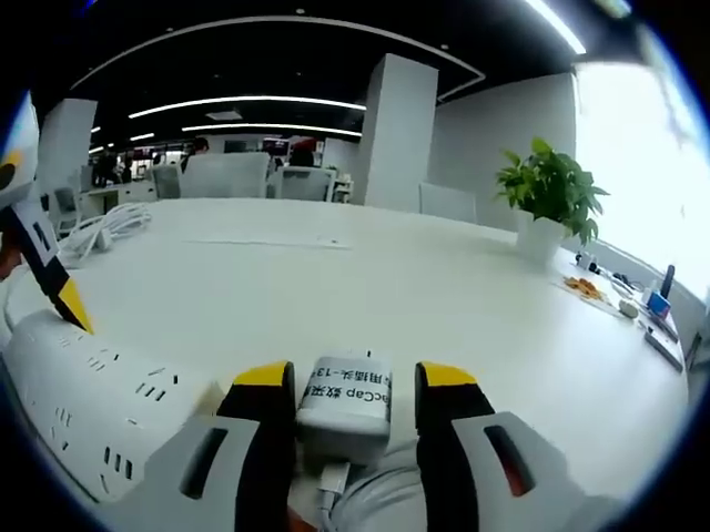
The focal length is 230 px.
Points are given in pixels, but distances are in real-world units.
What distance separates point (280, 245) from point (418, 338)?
0.819 feet

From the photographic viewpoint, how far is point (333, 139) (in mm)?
4770

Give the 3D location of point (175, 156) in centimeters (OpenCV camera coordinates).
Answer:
(-384.0, -234.0, 357.0)

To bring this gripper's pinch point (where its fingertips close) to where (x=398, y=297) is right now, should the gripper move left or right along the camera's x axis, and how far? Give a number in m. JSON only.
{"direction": "right", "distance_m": 0.034}

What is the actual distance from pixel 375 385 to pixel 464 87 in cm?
366.6

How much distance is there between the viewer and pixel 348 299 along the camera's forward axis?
0.716ft

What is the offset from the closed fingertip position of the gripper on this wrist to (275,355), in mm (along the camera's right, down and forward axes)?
(-61, 2, 8)

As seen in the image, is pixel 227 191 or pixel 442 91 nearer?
pixel 227 191

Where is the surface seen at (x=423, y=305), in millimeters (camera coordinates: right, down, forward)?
(69, 40, 225)

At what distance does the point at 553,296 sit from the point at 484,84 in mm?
3195

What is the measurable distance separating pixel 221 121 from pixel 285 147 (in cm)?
173.3

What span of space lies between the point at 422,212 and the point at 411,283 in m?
1.004

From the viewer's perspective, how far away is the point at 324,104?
4113 millimetres

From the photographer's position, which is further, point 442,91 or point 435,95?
point 442,91

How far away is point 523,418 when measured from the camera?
93 mm

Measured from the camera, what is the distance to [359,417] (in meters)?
0.068

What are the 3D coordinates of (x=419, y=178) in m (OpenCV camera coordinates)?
(0.797, -1.044, 2.633)

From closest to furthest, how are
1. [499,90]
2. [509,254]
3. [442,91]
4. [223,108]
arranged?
[509,254], [499,90], [442,91], [223,108]

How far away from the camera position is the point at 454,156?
281.2 centimetres

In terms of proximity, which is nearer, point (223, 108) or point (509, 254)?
point (509, 254)

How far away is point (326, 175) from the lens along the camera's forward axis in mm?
1770

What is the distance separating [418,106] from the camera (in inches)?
89.79

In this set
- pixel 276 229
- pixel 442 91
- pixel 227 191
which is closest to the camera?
pixel 276 229

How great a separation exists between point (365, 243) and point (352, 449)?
357mm

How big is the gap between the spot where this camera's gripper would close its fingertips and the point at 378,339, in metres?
0.040

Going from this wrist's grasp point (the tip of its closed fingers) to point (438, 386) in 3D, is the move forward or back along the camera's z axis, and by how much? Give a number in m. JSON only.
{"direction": "back", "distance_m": 0.053}

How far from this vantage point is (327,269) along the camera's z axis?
10.96 inches
